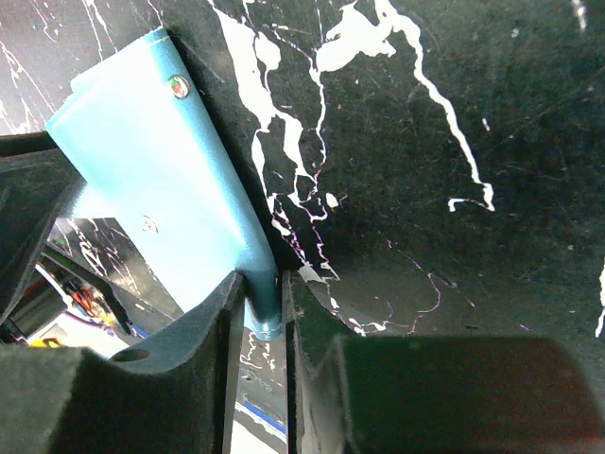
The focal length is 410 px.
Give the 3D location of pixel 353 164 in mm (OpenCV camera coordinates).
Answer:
(13, -16, 107)

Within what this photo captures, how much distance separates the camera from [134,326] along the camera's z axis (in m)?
0.368

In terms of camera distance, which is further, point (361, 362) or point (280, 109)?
point (280, 109)

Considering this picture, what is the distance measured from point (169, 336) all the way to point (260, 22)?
0.075 metres

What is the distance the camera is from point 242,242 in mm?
140

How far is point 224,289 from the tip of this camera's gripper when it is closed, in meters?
0.028

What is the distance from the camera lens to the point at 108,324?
406 mm

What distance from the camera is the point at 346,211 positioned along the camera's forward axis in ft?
0.390

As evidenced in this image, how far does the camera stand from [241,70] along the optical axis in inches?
4.30

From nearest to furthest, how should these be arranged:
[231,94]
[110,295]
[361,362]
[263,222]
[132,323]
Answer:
1. [361,362]
2. [231,94]
3. [263,222]
4. [110,295]
5. [132,323]

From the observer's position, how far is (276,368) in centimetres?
22.1

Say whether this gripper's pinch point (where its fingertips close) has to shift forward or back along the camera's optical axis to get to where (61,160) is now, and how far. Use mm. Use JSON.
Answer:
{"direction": "forward", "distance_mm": 27}

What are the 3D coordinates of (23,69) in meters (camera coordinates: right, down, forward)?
(-0.130, -0.073, 0.184)

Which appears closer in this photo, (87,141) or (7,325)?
(87,141)

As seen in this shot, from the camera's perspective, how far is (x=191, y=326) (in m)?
0.090

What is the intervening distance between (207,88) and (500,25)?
80 millimetres

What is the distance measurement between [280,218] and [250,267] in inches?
0.84

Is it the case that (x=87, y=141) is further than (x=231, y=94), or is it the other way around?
(x=87, y=141)

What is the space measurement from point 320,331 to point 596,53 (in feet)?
0.224

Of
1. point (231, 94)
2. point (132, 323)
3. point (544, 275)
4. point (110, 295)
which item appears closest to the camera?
point (544, 275)

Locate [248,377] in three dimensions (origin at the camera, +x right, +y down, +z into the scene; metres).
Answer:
(-0.035, 0.097, 0.262)

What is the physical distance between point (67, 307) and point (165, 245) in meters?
0.304

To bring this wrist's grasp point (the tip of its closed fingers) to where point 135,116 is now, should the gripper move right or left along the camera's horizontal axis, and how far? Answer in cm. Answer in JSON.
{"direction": "left", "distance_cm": 3.8}

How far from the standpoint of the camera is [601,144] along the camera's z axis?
73mm

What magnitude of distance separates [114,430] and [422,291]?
95 mm

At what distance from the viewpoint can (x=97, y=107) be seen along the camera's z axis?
0.439 feet

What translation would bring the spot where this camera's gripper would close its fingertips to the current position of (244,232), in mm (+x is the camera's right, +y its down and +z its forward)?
(-5, -17, -11)
